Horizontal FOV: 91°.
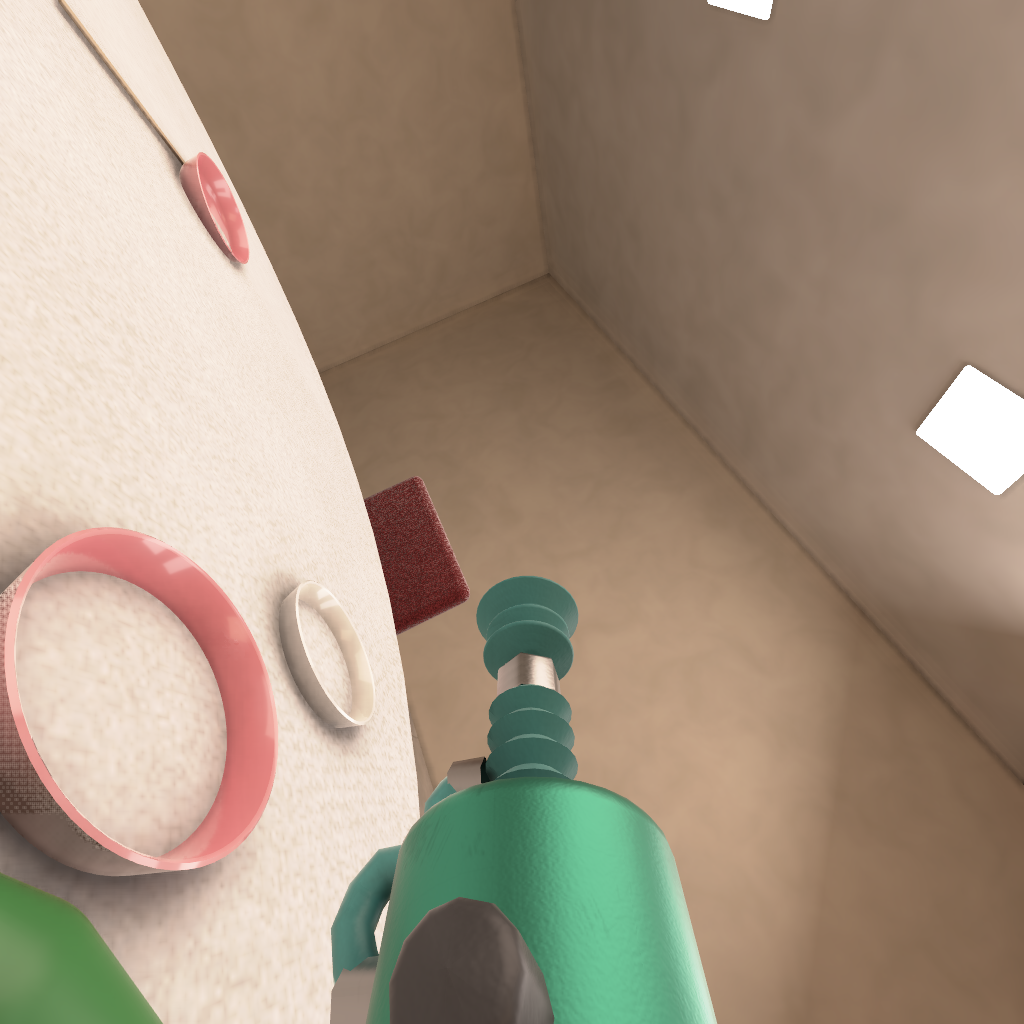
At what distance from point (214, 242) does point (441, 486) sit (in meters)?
3.905

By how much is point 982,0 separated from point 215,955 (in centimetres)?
281.7

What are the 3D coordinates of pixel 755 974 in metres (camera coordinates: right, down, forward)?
(1.284, 2.438, 2.628)

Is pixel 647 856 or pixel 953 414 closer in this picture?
pixel 647 856

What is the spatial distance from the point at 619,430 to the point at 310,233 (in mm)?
3556

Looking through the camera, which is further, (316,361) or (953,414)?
(316,361)

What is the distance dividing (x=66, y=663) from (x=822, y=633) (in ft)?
13.339

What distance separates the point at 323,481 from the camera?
0.813 metres

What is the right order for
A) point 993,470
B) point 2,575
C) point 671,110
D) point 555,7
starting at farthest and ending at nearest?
point 555,7 > point 671,110 > point 993,470 > point 2,575

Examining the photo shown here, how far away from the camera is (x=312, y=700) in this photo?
1.379 feet

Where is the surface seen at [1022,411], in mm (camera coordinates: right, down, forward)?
(2035, -401, 1987)

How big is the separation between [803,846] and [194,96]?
665.2 cm

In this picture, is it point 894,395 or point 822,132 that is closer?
point 822,132

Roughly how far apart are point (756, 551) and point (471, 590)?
7.418 feet

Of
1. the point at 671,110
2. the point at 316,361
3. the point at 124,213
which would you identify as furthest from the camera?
the point at 316,361

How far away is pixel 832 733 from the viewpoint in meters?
3.132

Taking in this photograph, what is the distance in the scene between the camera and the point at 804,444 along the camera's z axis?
328.1cm

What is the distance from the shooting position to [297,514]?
2.024 ft

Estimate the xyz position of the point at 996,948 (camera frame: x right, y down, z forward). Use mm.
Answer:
(2452, 2209, 2523)

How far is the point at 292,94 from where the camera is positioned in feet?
13.311

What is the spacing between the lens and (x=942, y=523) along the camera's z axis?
257.6cm

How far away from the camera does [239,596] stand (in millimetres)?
395

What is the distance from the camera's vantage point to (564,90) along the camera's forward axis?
13.375ft
